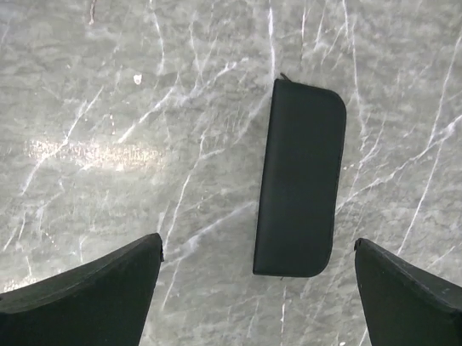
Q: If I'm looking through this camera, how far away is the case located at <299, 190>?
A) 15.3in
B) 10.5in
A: A
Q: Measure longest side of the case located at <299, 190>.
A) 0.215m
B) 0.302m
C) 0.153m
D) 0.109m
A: A
